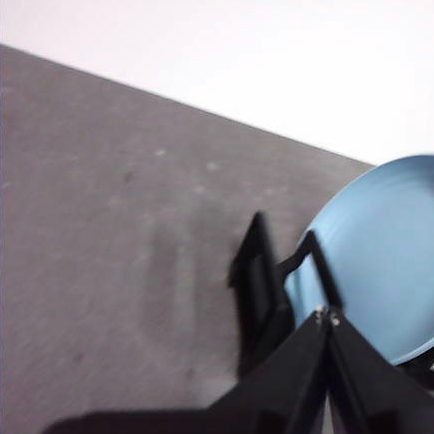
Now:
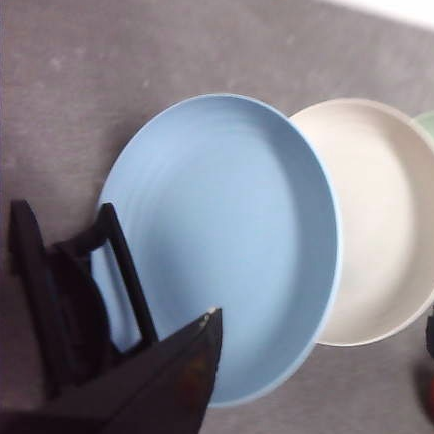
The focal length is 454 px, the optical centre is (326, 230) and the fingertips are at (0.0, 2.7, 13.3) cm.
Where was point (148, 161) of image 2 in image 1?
[339, 217]
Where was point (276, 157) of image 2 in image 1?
out of view
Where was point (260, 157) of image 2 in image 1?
[429, 204]
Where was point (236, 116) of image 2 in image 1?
[416, 173]
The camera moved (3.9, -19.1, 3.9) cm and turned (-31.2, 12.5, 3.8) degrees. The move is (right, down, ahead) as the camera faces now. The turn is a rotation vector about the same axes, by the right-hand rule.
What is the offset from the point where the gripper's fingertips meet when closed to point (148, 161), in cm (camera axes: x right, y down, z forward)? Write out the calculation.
Same point in image 1: (339, 217)
Lens distortion: small
Corrected for the turn = (339, 217) rotated by (31.2, -12.5, -3.8) degrees = (218, -65)
Shift in y = -65 - 161 = -226 px
Pixels from centre = -65 - 230 = -295 px
Depth = (focal length * move down - pixels from centre * move ahead) / shift = (454 * (-19.1) - (-295) * 3.9) / (-226) = (-8671.4 - (-1150.5)) / (-226) = -7520.9 / (-226) = 33.3 cm
Right of the camera: about -12.9 cm
Down from the camera: about -5.0 cm
Offset = (right, down, depth) - fingertips = (-12.9, -5.0, 33.3) - (0.0, 2.7, 13.3) = (-12.9, -7.7, 20.0) cm
Between the fingers? no
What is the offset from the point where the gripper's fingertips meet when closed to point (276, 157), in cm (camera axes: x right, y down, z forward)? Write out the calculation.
Same point in image 1: out of view, so can't triangulate
Depth: about 30.8 cm
Right of the camera = (x - centre x) * depth / focal length = (276 - 326) * 30.8 / 454 = -3.4 cm
Down from the camera = (y - centre y) * depth / focal length = (157 - 230) * 30.8 / 454 = -5.0 cm
Offset = (right, down, depth) - fingertips = (-3.4, -5.0, 30.8) - (0.0, 2.7, 13.3) = (-3.4, -7.7, 17.5) cm
Between the fingers? no
